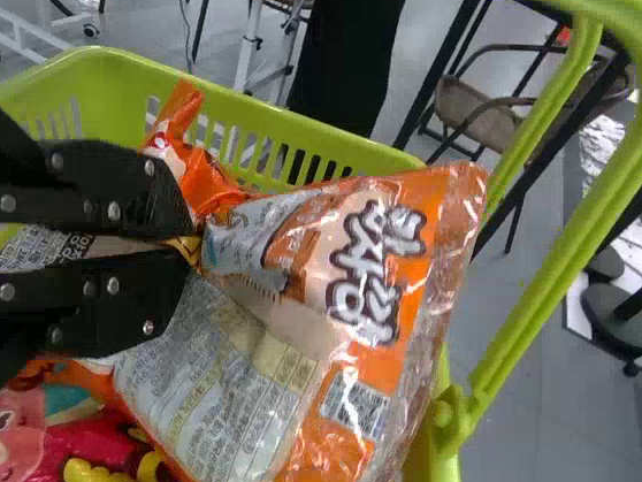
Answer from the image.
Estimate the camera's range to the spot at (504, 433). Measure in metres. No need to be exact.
Approximately 1.2 m
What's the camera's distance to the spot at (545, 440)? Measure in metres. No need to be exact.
Approximately 1.3 m
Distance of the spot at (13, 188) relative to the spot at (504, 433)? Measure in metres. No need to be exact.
Approximately 1.4 m
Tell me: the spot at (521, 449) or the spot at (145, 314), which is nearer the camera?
The spot at (145, 314)
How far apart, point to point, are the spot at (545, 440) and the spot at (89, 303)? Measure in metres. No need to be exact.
Approximately 1.4 m
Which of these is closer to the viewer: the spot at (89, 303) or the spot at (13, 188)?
The spot at (13, 188)
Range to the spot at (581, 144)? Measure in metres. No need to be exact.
Approximately 2.9 m
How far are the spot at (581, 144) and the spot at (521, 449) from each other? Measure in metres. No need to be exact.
Approximately 2.4 m
